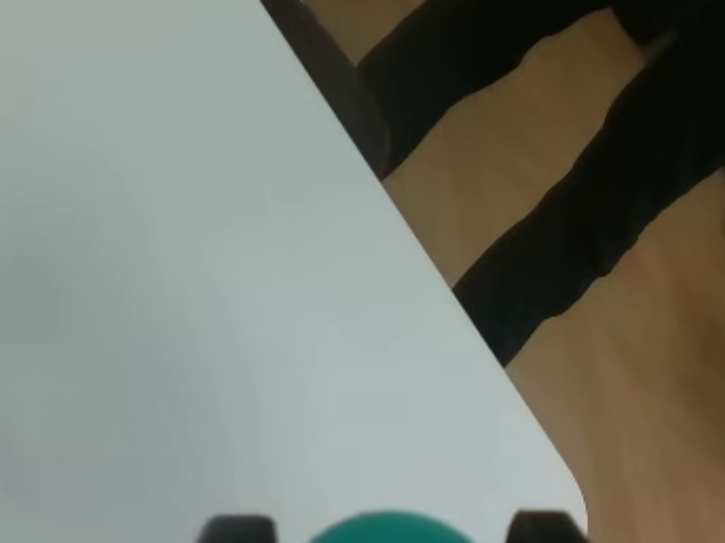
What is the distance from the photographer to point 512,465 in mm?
612

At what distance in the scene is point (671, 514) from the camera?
2.073 metres

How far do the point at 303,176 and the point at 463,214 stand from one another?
142.4 centimetres

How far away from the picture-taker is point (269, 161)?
1.930ft

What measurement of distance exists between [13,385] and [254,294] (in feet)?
0.442

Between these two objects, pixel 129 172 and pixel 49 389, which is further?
pixel 129 172

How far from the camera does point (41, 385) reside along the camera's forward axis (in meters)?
0.430

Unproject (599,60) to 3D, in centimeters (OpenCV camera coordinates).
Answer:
(50.4, -45.0, 275.7)

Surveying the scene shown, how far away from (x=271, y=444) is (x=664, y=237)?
220.6 centimetres

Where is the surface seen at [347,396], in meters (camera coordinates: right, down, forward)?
(-0.006, 0.053, 0.546)

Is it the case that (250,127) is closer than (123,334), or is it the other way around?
(123,334)

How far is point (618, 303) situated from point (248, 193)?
71.62 inches

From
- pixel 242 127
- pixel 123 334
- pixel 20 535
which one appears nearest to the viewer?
pixel 20 535

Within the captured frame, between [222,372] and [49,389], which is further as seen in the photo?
[222,372]

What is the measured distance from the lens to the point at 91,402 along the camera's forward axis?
44.2cm

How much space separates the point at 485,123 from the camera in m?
2.224

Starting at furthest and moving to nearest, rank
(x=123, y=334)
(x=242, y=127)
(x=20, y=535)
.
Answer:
(x=242, y=127) → (x=123, y=334) → (x=20, y=535)

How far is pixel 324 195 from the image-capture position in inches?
23.91

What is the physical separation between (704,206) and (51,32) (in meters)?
2.493

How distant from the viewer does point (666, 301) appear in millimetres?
2465

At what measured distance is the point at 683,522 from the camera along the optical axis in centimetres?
208.6

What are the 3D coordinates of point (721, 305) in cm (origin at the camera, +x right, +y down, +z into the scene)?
(73.4, 6.9, 265.0)

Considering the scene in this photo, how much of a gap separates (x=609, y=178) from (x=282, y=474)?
0.921 m
